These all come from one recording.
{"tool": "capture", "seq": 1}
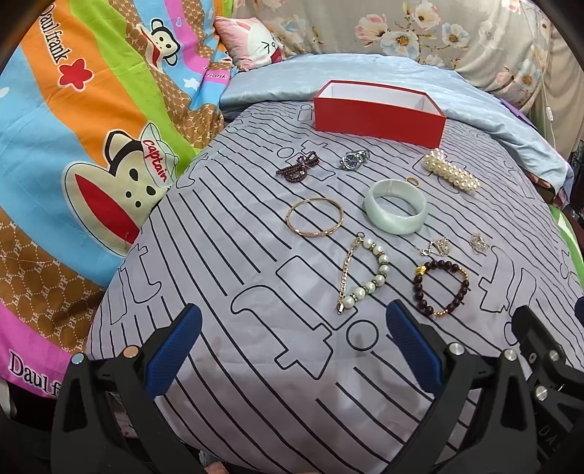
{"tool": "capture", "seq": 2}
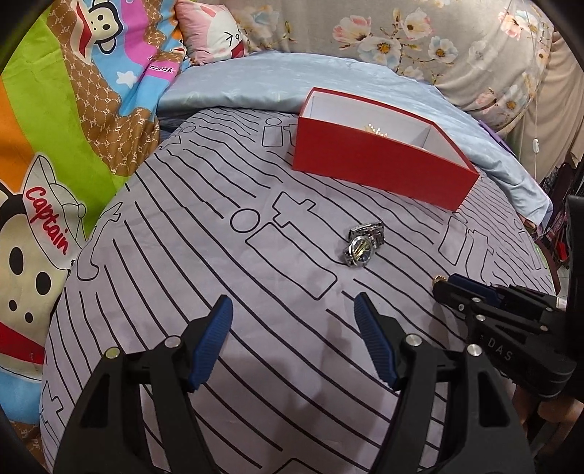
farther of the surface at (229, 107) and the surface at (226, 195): The surface at (229, 107).
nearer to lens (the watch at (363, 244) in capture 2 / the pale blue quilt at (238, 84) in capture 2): The watch.
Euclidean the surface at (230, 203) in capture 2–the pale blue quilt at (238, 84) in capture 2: 36.5 cm.
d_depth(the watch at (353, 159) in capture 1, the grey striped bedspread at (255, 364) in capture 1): 14.7 cm.
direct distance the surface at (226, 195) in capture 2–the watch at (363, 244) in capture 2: 13.5 cm.
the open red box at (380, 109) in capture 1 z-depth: 30.1 cm.
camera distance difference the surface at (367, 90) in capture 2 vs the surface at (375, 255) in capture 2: 32.0 cm.
